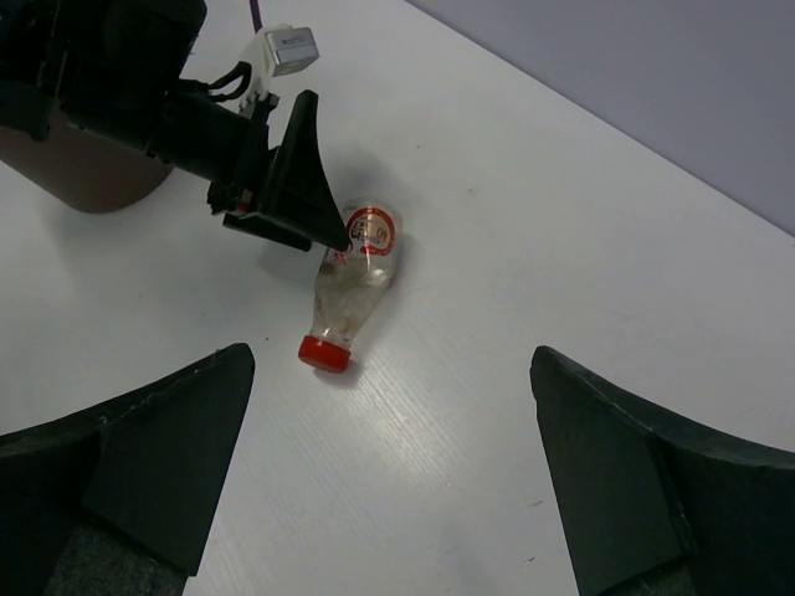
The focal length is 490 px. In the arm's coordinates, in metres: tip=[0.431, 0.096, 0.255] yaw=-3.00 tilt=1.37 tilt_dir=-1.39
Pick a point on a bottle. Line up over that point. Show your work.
Bottle: pixel (354, 278)
Where the gripper would land: (450, 472)
Gap right in the picture ≈ -0.073 m
Gap up in the picture ≈ 0.149 m
Picture right, in the arm's axes = (cos(yaw), sin(yaw)) = (cos(-3.00), sin(-3.00)) = (-0.990, -0.141)
Picture up, in the arm's axes = (-sin(yaw), cos(yaw)) = (0.141, -0.990)
Move = gap right × picture right + gap up × picture up = -0.073 × (-0.990, -0.141) + 0.149 × (0.141, -0.990) = (0.093, -0.137) m
Target = tip + move = (0.431, 0.096) + (0.093, -0.137) = (0.524, -0.041) m
Distance to move = √(0.093² + (-0.137)²) = 0.166 m
Lined up before moving (within 0.02 m)? 0.166 ≥ 0.02, so no
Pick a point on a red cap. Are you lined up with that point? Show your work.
Red cap: pixel (321, 354)
Where the gripper would land: (450, 472)
Gap right in the picture ≈ -0.096 m
Gap up in the picture ≈ 0.084 m
Picture right, in the arm's axes = (cos(yaw), sin(yaw)) = (cos(-3.00), sin(-3.00)) = (-0.990, -0.141)
Picture up, in the arm's axes = (-sin(yaw), cos(yaw)) = (0.141, -0.990)
Move = gap right × picture right + gap up × picture up = -0.096 × (-0.990, -0.141) + 0.084 × (0.141, -0.990) = (0.107, -0.070) m
Target = tip + move = (0.431, 0.096) + (0.107, -0.070) = (0.538, 0.026) m
Distance to move = √(0.107² + (-0.070)²) = 0.128 m
Lined up (within 0.02 m)? 0.128 ≥ 0.02, so no
